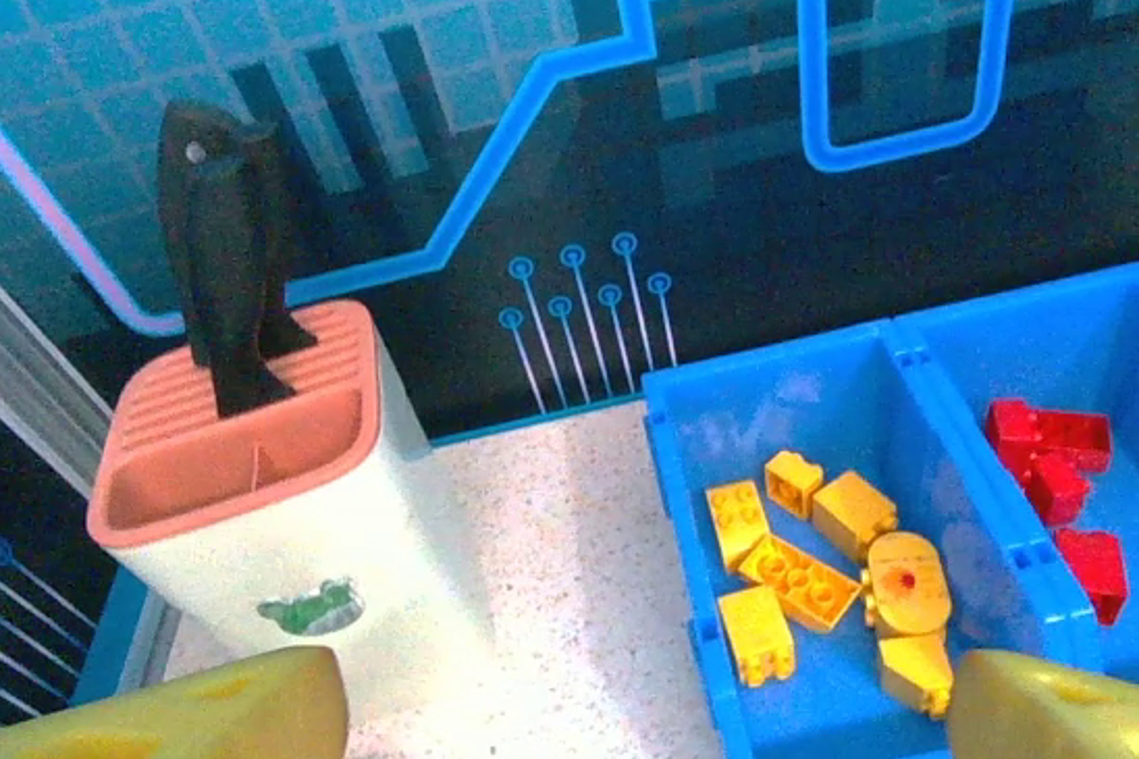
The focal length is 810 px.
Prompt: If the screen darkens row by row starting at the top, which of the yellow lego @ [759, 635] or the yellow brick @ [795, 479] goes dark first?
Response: the yellow brick

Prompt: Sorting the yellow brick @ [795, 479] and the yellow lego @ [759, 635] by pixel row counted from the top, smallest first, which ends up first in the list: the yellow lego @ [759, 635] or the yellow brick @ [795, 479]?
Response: the yellow brick

